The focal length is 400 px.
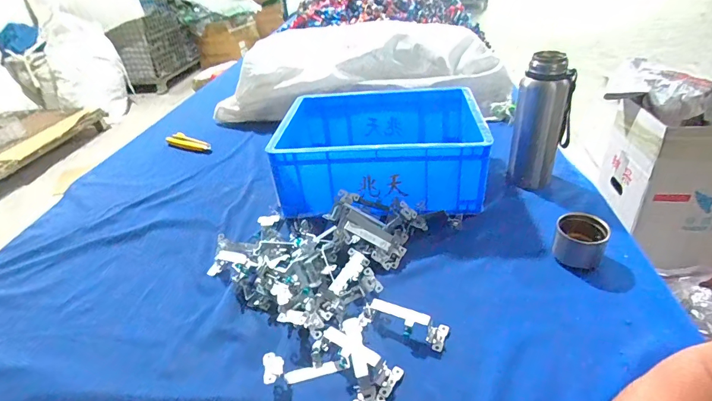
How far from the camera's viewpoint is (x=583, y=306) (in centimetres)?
48.5

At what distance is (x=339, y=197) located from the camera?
23.89 inches

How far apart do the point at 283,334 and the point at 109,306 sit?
267 mm

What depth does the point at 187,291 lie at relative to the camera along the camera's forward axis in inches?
22.17

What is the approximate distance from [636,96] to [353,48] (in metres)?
0.801

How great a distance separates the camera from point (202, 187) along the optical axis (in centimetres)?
79.6

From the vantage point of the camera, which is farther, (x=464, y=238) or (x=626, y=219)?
(x=626, y=219)

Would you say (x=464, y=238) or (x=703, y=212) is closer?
(x=464, y=238)

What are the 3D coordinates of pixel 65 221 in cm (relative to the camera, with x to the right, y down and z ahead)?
(-52.6, 3.8, 73.6)

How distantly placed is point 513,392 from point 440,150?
0.319 m

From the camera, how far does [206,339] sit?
1.615 ft

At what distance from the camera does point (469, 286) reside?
20.85 inches

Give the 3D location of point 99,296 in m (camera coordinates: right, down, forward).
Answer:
(-0.363, 0.136, 0.577)

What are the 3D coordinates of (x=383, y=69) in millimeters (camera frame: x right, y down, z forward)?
(68, -326, 984)

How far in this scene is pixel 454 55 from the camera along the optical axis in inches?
40.36

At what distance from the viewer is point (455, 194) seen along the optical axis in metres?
0.615

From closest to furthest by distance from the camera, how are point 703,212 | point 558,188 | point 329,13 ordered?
point 558,188 → point 703,212 → point 329,13

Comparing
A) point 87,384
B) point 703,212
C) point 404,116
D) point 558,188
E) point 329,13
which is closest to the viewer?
point 87,384

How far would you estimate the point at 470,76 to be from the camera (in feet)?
3.129

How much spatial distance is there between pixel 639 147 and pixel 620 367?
2.971ft

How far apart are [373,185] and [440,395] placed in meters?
0.318

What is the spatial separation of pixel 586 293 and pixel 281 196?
455 mm

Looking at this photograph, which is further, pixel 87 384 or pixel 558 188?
pixel 558 188
